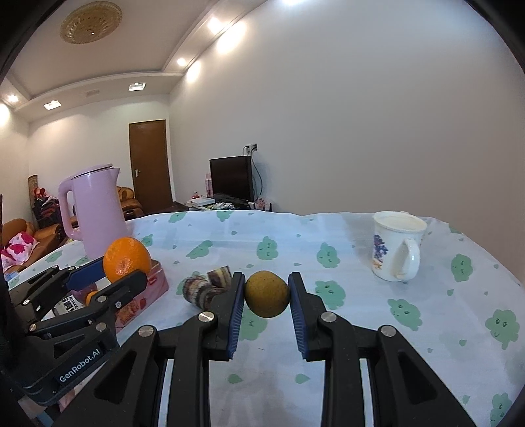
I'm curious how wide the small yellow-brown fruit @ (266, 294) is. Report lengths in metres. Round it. 0.03 m.
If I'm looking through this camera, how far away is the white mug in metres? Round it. 0.25 m.
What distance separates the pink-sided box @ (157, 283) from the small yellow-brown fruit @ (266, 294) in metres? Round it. 0.24 m.
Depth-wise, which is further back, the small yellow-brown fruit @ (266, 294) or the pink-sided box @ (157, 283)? The pink-sided box.
